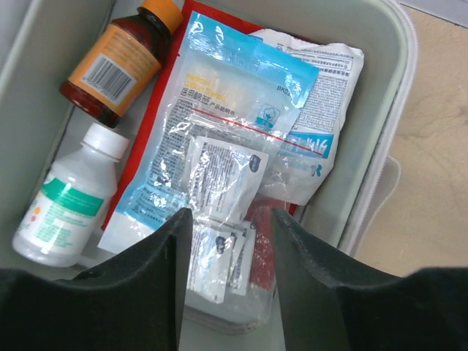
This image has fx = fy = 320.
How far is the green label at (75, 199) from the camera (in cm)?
20.3
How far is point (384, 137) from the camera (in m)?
0.181
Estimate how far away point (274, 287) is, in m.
0.248
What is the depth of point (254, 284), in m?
0.240
